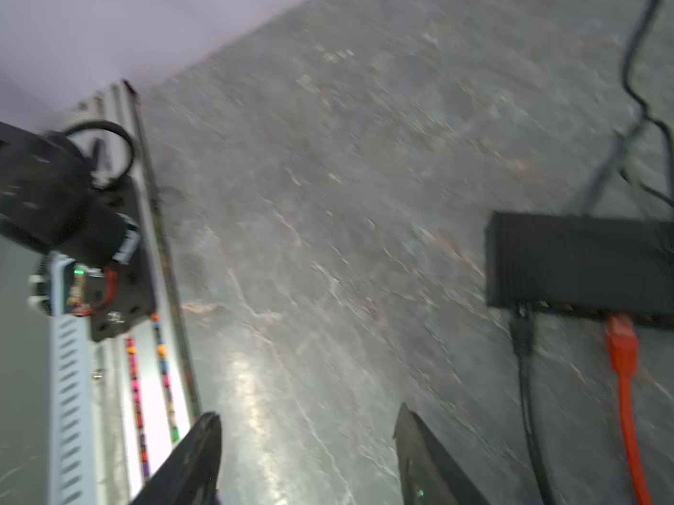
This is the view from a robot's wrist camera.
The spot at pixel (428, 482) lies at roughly three inches from the camera.
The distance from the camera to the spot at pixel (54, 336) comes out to twelve inches.
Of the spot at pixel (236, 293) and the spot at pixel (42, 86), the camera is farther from the spot at pixel (42, 86).
